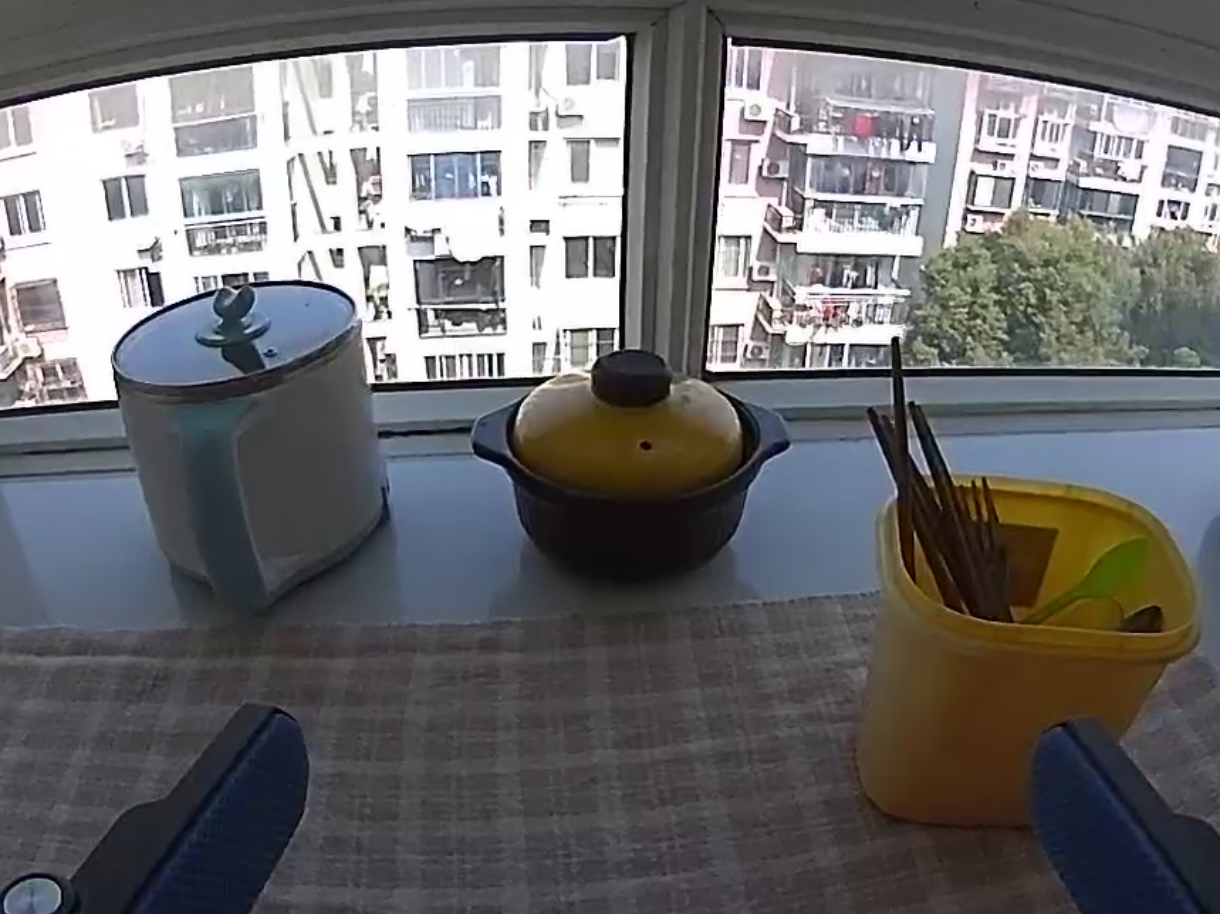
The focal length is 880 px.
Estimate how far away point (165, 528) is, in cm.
49.8
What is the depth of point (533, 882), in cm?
36.0
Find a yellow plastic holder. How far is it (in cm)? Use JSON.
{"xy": [959, 697], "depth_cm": 33.3}
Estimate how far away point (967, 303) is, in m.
0.746
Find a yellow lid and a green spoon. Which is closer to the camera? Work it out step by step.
Yellow lid: at (621, 427), depth ≈ 51.6 cm
Green spoon: at (1118, 568), depth ≈ 38.7 cm
Comparison: 38.7 < 51.6
Answer: green spoon
